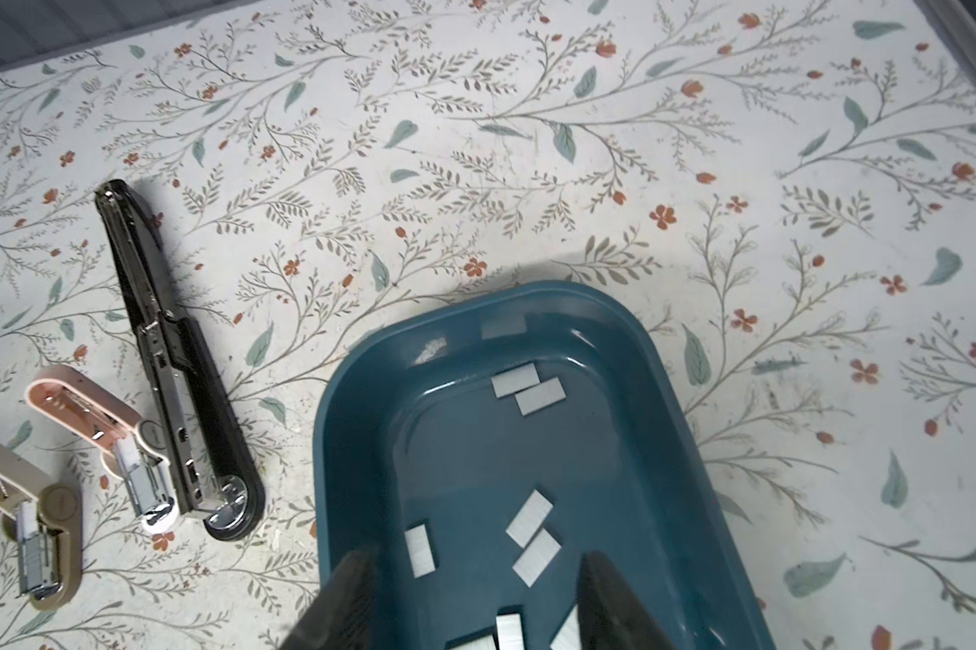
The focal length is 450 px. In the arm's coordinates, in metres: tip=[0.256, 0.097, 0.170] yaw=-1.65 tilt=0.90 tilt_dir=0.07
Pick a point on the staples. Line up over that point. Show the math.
Staples: at (513, 638)
Going straight down, the gripper lands at: (525, 553)
Gap right in the image: about -0.007 m
Gap up in the image: about -0.035 m
Image right, in the arm's axes = (cos(yaw), sin(yaw)) = (cos(-1.65), sin(-1.65)) = (-0.079, -0.997)
Image up, in the arm's axes = (-sin(yaw), cos(yaw)) = (0.997, -0.079)
Move = gap right * image right + gap up * image up = -0.007 * (-0.079, -0.997) + (-0.035) * (0.997, -0.079) = (-0.034, 0.010) m
Target = tip + move = (0.256, 0.097) + (-0.034, 0.010) = (0.222, 0.107) m
Distance to move = sqrt((-0.034)^2 + 0.010^2) = 0.035 m
Lined up before the move (within 0.02 m)? 0.035 >= 0.02, so no
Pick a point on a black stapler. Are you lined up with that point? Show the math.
Black stapler: at (167, 362)
Going straight down, the gripper lands at: (525, 553)
Gap right in the image: about -0.222 m
Gap up in the image: about 0.106 m
Image right, in the arm's axes = (cos(yaw), sin(yaw)) = (cos(-1.65), sin(-1.65)) = (-0.079, -0.997)
Image up, in the arm's axes = (-sin(yaw), cos(yaw)) = (0.997, -0.079)
Move = gap right * image right + gap up * image up = -0.222 * (-0.079, -0.997) + 0.106 * (0.997, -0.079) = (0.123, 0.213) m
Target = tip + move = (0.256, 0.097) + (0.123, 0.213) = (0.379, 0.310) m
Distance to move = sqrt(0.123^2 + 0.213^2) = 0.246 m
Lined up (within 0.02 m)? 0.246 >= 0.02, so no
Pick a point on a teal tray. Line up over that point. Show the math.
Teal tray: at (331, 418)
Going straight down, the gripper lands at: (525, 553)
Gap right in the image: about -0.086 m
Gap up in the image: about 0.057 m
Image right, in the arm's axes = (cos(yaw), sin(yaw)) = (cos(-1.65), sin(-1.65)) = (-0.079, -0.997)
Image up, in the arm's axes = (-sin(yaw), cos(yaw)) = (0.997, -0.079)
Move = gap right * image right + gap up * image up = -0.086 * (-0.079, -0.997) + 0.057 * (0.997, -0.079) = (0.064, 0.081) m
Target = tip + move = (0.256, 0.097) + (0.064, 0.081) = (0.320, 0.178) m
Distance to move = sqrt(0.064^2 + 0.081^2) = 0.103 m
Lined up before the move (within 0.02 m)? 0.103 >= 0.02, so no
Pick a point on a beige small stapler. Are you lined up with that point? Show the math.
Beige small stapler: at (2, 473)
Going straight down, the gripper lands at: (525, 553)
Gap right in the image: about -0.297 m
Gap up in the image: about 0.042 m
Image right, in the arm's axes = (cos(yaw), sin(yaw)) = (cos(-1.65), sin(-1.65)) = (-0.079, -0.997)
Image up, in the arm's axes = (-sin(yaw), cos(yaw)) = (0.997, -0.079)
Move = gap right * image right + gap up * image up = -0.297 * (-0.079, -0.997) + 0.042 * (0.997, -0.079) = (0.065, 0.293) m
Target = tip + move = (0.256, 0.097) + (0.065, 0.293) = (0.321, 0.390) m
Distance to move = sqrt(0.065^2 + 0.293^2) = 0.300 m
Lined up (within 0.02 m)? 0.300 >= 0.02, so no
